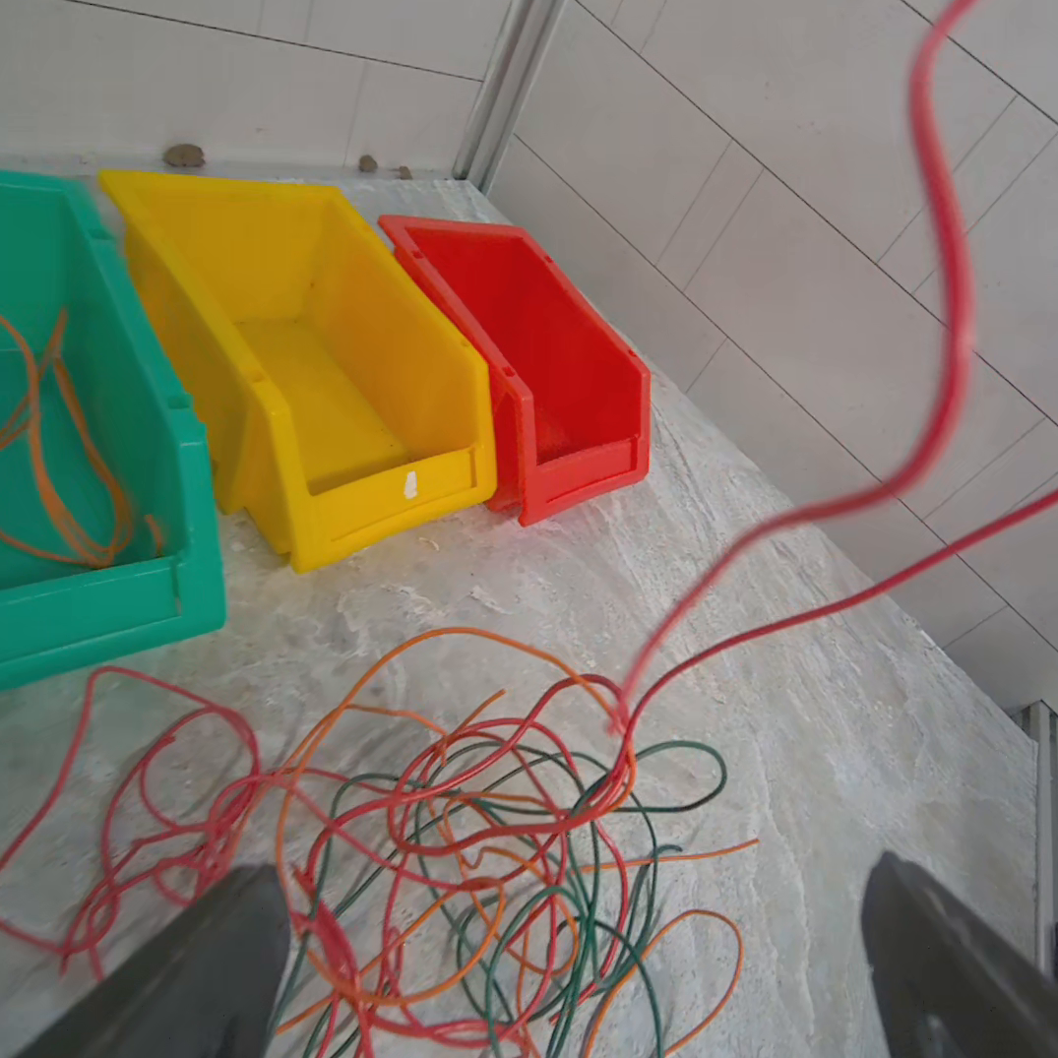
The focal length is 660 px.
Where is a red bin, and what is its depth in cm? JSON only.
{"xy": [560, 465], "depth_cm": 36.3}
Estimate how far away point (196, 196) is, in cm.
30.6
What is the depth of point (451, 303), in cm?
34.9
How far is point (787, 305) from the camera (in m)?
0.576
